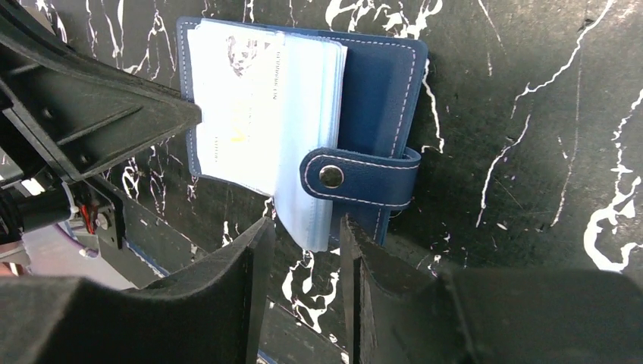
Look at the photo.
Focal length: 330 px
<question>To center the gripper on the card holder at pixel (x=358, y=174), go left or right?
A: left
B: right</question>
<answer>B</answer>
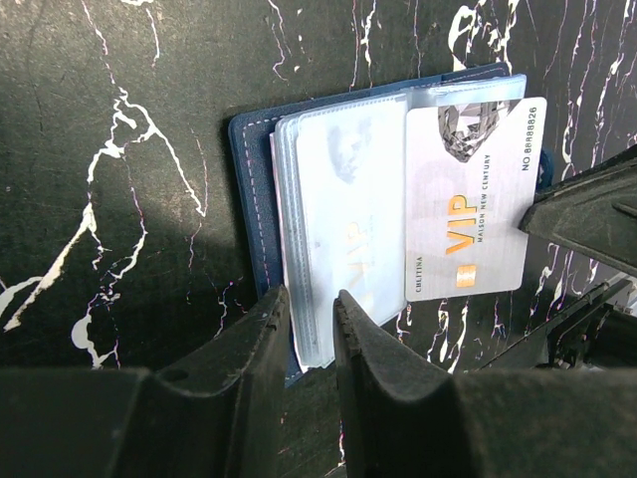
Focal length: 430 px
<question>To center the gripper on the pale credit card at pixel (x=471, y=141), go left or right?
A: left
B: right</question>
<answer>B</answer>
